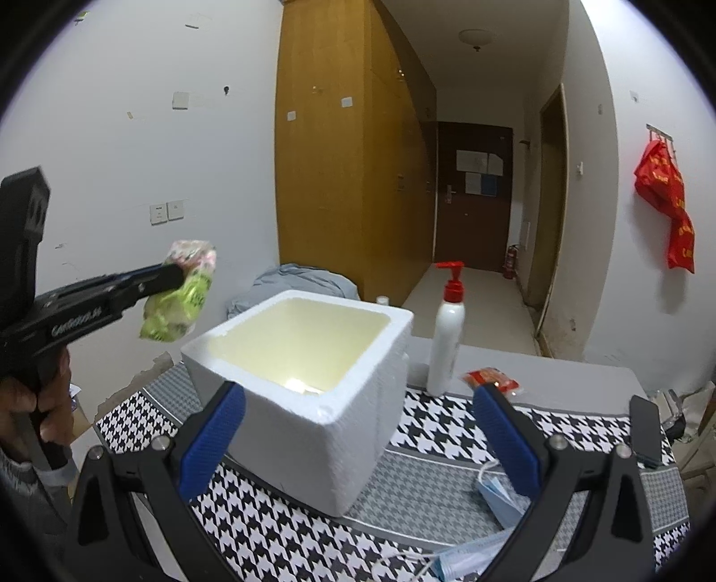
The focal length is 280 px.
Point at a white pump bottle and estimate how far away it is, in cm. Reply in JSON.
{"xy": [445, 340], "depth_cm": 35.2}
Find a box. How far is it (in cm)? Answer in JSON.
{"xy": [313, 403], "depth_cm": 16.7}
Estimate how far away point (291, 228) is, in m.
1.607
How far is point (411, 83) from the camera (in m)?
1.792
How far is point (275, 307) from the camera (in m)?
0.322
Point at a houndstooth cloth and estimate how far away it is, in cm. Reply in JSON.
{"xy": [251, 528], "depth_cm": 19.6}
